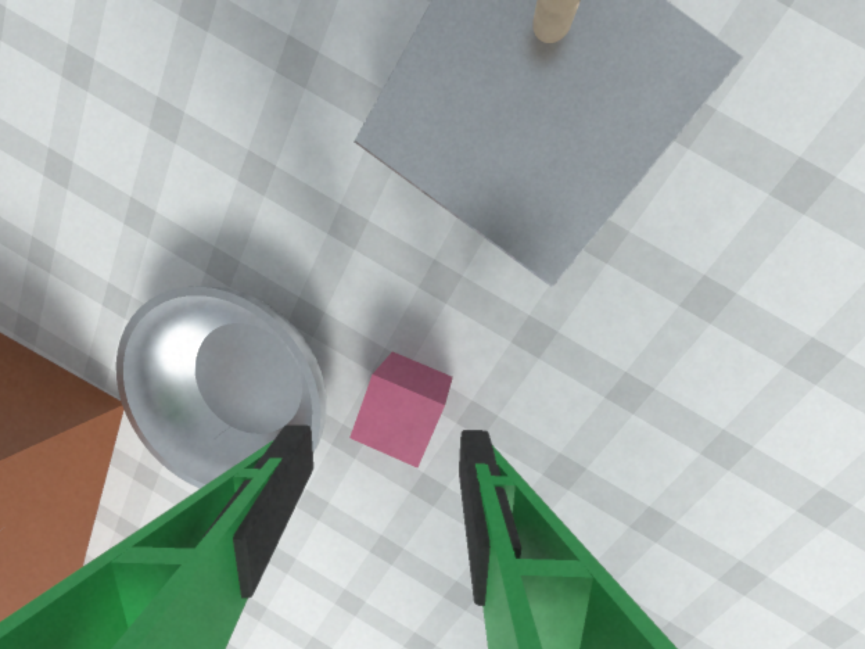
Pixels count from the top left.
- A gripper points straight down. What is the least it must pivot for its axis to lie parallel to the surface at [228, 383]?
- 90 deg.
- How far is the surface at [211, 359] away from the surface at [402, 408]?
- 89 mm.
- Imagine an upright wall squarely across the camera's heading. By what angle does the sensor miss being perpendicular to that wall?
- 16 deg.
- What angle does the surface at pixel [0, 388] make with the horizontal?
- 90 deg.
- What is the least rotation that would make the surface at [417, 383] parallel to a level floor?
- 90 deg.
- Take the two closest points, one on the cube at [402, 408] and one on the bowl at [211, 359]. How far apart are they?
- 12 mm.
